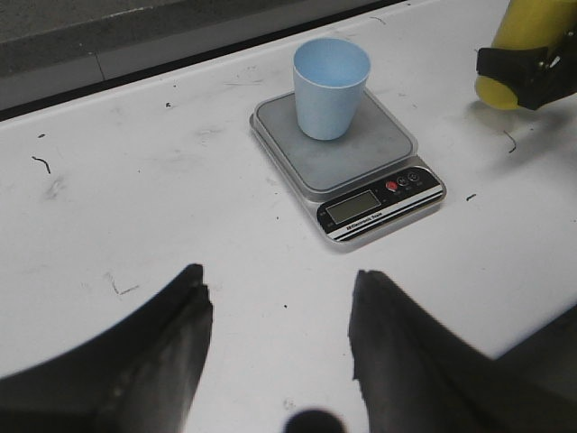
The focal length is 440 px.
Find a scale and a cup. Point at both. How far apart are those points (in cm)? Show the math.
Scale: pixel (363, 184), depth ≈ 46.3 cm
Cup: pixel (331, 67), depth ≈ 45.8 cm
Difference across the image ≈ 12.6 cm
Depth difference = 46.3 − 45.8 = 0.5 cm
Total distance = √(difference across the image² + depth difference²) = √(12.6² + 0.5²) = 12.6 cm
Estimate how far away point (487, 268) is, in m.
0.434
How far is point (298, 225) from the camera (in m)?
0.455
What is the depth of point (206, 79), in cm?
58.5
